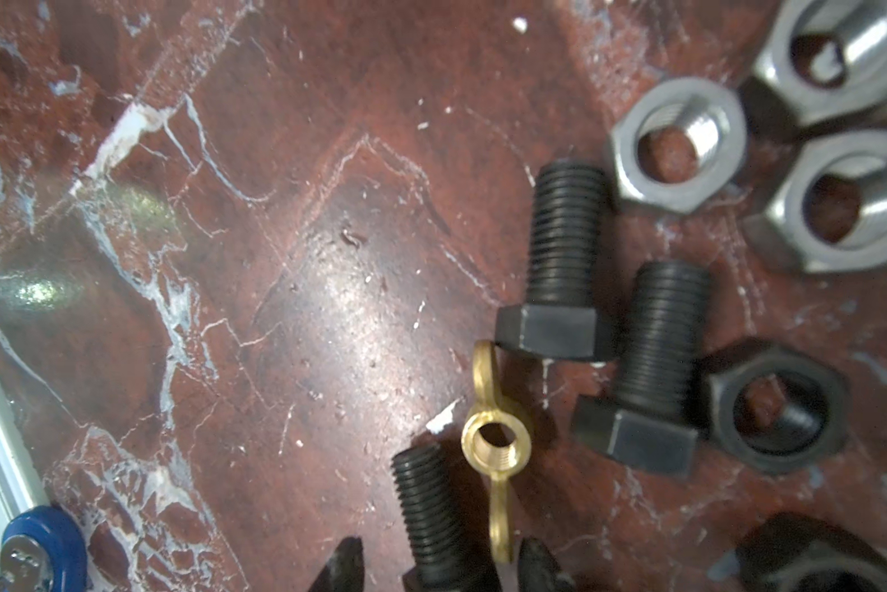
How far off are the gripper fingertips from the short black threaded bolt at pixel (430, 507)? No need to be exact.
0.01 metres
